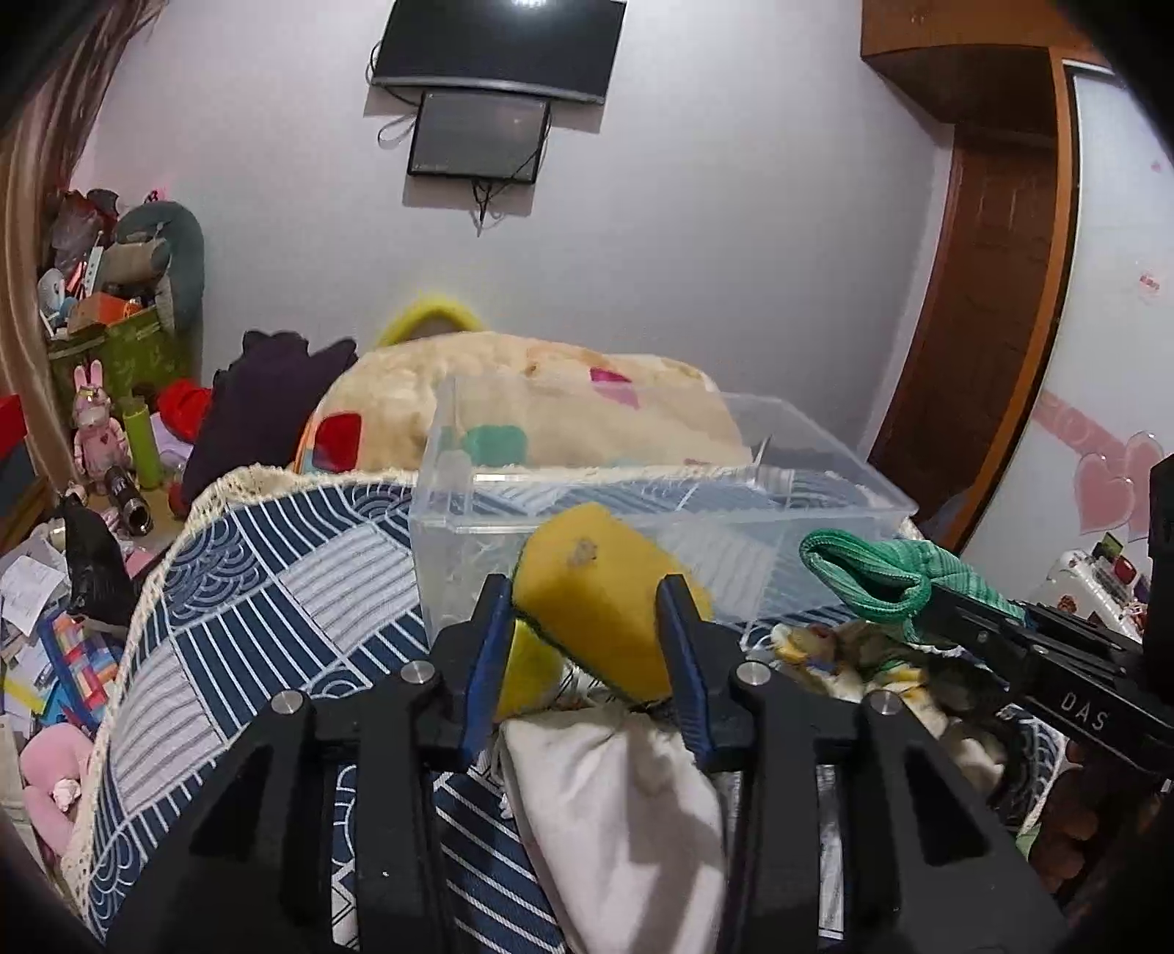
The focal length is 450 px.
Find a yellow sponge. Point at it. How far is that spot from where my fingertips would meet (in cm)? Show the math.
Where the fingertips would meet: pixel (587, 591), depth: about 13.1 cm
Yellow sponge: pixel (588, 577), depth: about 11.0 cm
Forward = object depth - fingertip depth = 11.0 - 13.1 = -2.1 cm
Right of the fingertips: about 0.0 cm
Down from the fingertips: about -0.9 cm
Distance = sqrt(forward^2 + right^2 + down^2) = sqrt((-2.1)^2 + 0.0^2 + (-0.9)^2) = 2.3 cm
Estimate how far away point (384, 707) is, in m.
0.07
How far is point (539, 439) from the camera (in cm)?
31.5
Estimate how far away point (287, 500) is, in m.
0.25
